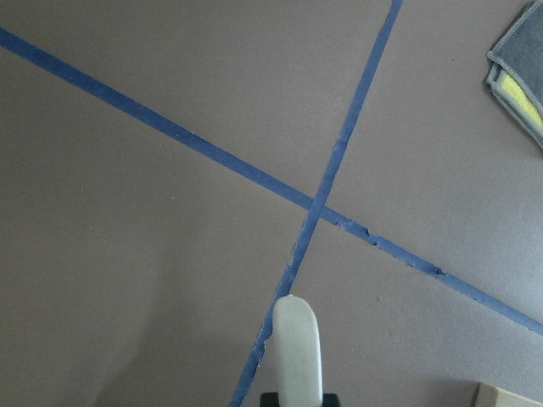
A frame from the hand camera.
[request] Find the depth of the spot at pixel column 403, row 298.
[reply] 322 millimeters
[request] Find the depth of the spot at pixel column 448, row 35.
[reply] 360 millimeters
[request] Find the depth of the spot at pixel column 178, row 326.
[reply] 255 millimeters
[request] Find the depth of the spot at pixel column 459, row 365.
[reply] 339 millimeters
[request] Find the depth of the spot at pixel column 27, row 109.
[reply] 231 millimeters
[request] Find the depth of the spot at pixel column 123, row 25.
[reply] 255 millimeters
